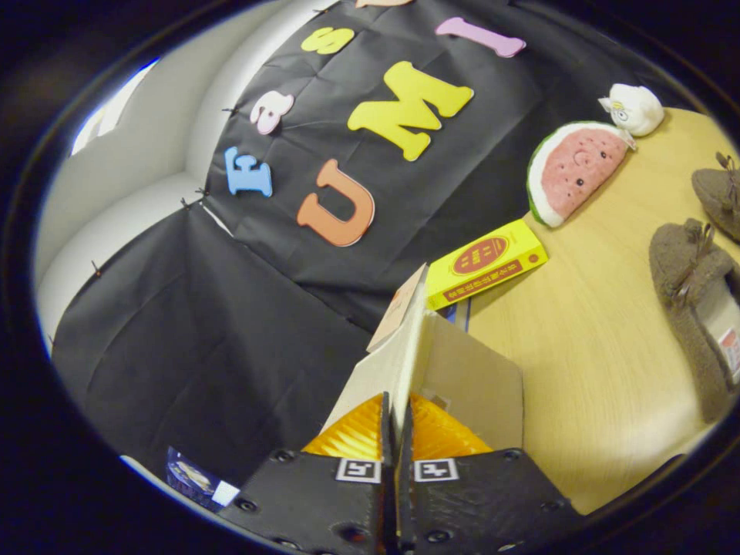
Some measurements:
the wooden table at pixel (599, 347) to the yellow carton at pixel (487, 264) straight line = 28.6cm.
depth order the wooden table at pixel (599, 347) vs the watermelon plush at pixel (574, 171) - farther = The watermelon plush.
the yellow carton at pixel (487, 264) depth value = 42.7cm.
